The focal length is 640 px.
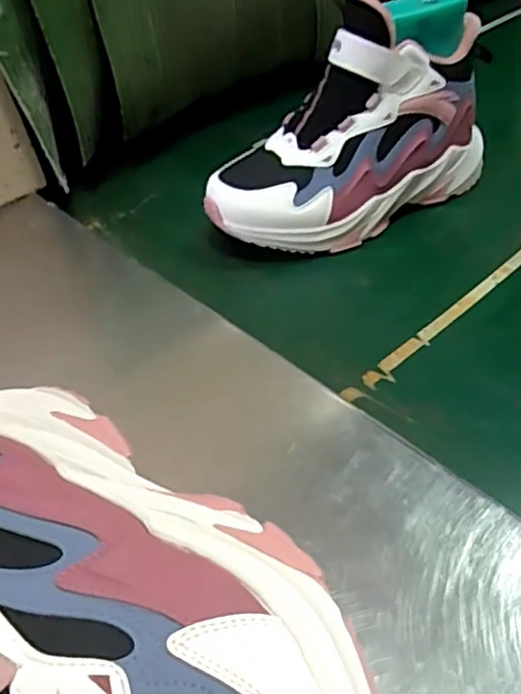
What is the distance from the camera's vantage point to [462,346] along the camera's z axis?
1.454ft

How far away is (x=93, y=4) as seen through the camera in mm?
596

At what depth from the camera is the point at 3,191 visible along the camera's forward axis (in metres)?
0.59

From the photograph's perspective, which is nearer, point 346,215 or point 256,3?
point 346,215

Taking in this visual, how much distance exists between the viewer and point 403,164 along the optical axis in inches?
21.56

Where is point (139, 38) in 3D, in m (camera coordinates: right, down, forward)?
(-0.104, -0.271, 0.635)

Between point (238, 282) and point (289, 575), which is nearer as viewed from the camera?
point (289, 575)

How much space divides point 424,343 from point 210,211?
0.21m

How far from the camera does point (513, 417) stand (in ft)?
1.27

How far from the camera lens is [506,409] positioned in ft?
1.29

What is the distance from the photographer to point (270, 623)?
177mm

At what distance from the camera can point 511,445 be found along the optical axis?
37.4 cm

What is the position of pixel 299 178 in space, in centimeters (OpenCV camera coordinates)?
(3.3, -13.0, 52.9)

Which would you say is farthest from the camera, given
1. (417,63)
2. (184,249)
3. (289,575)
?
(184,249)

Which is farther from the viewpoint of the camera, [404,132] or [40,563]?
[404,132]

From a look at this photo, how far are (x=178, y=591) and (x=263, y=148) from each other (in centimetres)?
43.4

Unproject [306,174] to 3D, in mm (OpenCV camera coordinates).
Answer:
(39, -134, 530)

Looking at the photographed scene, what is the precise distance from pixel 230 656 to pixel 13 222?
0.49 meters

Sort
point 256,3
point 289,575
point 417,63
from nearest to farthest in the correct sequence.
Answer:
1. point 289,575
2. point 417,63
3. point 256,3

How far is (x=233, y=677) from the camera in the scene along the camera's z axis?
164 mm

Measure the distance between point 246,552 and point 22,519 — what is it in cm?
7.4

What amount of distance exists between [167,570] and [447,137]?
0.48 m

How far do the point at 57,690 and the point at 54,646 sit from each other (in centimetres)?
1.2
